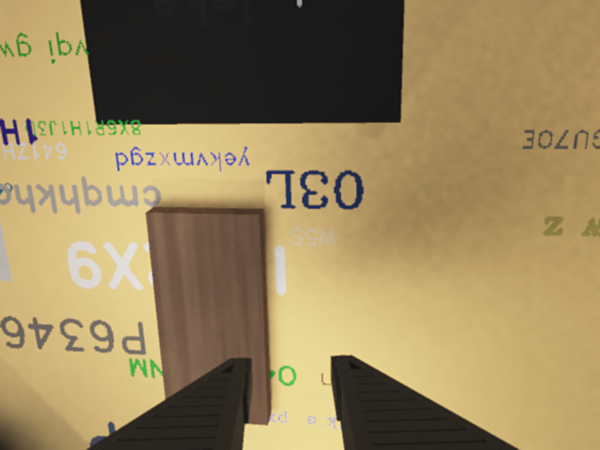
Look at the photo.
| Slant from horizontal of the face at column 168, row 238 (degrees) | 0 degrees |
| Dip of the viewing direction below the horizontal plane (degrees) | 71 degrees |
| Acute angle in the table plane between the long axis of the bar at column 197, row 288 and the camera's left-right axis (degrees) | 89 degrees |
